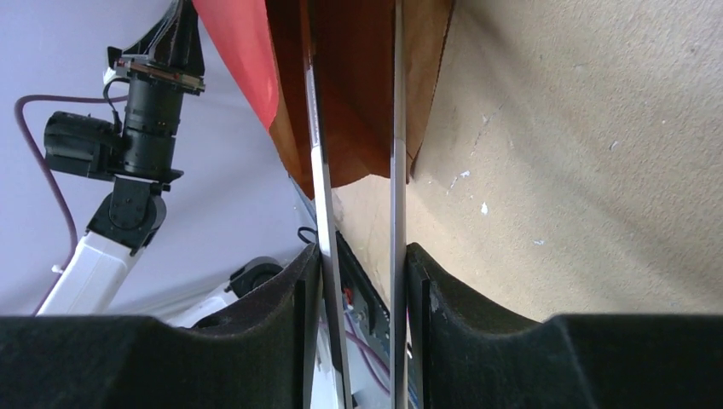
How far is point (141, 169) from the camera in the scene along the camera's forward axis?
414 mm

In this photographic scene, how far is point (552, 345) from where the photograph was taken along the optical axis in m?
0.036

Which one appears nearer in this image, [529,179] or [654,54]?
[654,54]

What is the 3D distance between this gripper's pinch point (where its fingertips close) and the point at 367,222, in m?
0.246

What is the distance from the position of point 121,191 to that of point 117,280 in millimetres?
104

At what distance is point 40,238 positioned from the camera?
0.611 metres

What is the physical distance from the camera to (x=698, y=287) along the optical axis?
10.8cm

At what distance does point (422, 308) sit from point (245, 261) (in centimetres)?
79.6

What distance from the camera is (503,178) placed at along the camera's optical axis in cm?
17.4

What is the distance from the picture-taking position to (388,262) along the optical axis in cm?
37.0

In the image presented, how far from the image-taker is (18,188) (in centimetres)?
55.5

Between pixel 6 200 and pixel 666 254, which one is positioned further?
pixel 6 200

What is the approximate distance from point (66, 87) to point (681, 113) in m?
0.670

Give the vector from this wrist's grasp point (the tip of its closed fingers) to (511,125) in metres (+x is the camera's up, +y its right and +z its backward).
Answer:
(0.052, 0.063, -0.009)

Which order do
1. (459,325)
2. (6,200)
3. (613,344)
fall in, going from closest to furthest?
(613,344) < (459,325) < (6,200)

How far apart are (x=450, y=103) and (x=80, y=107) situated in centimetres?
57.8

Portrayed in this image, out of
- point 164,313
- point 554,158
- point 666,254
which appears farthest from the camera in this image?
point 164,313

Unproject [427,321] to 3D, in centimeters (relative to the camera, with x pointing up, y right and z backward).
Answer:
(-2.7, 1.4, -8.8)

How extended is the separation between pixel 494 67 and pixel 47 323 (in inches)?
6.53

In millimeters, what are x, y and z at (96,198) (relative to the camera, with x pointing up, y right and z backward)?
(19, -455, -609)

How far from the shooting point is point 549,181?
14.9cm

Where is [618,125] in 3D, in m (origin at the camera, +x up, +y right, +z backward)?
(0.027, 0.080, -0.116)

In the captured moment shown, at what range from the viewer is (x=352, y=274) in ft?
1.591

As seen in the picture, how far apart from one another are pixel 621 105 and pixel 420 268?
81 mm

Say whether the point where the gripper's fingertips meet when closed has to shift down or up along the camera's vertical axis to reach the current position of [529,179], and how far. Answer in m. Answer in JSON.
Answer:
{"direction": "up", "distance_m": 0.029}

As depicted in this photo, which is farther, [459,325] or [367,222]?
[367,222]

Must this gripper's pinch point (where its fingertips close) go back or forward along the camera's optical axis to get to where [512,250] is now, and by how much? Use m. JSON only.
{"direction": "forward", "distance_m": 0.034}
